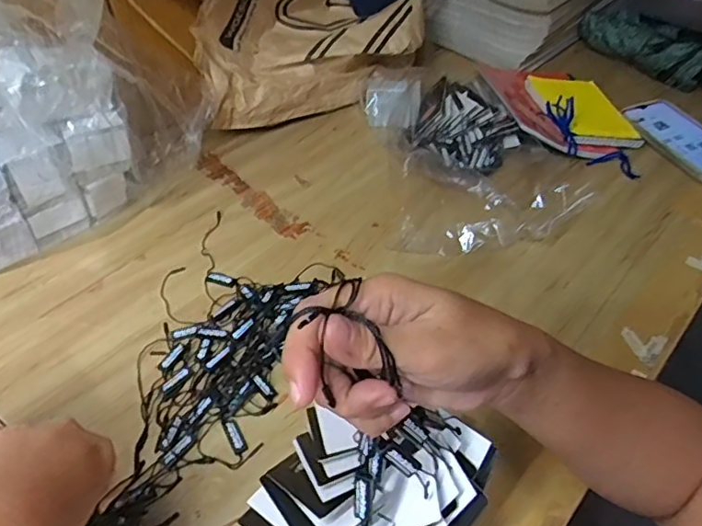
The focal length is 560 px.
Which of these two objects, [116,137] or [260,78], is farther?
[260,78]

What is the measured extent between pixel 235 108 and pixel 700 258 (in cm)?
52.5

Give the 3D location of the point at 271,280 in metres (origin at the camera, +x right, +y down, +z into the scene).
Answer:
(-0.075, 0.016, 0.539)

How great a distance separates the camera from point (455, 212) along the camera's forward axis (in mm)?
556

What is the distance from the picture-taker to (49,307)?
520mm

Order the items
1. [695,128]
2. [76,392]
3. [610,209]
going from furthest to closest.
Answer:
1. [695,128]
2. [610,209]
3. [76,392]

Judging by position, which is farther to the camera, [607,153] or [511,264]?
[607,153]

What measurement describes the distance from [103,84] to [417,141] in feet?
1.075

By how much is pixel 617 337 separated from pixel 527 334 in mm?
263

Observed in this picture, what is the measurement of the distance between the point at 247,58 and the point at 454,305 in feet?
1.909

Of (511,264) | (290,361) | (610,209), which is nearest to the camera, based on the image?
(290,361)

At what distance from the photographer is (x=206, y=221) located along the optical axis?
0.593 m

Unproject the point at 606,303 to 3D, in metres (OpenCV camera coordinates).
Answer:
(0.235, 0.038, 0.502)

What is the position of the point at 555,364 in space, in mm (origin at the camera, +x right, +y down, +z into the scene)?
(98, 48, 264)

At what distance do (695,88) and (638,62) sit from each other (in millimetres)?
86

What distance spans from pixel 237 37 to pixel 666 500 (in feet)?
2.146

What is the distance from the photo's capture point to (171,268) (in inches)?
21.64

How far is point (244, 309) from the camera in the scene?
0.503 m

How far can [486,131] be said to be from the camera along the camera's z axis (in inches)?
24.48

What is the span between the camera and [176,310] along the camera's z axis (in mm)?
514

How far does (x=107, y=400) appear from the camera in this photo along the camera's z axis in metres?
0.453

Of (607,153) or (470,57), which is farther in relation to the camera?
(470,57)

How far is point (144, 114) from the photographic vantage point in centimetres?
52.9
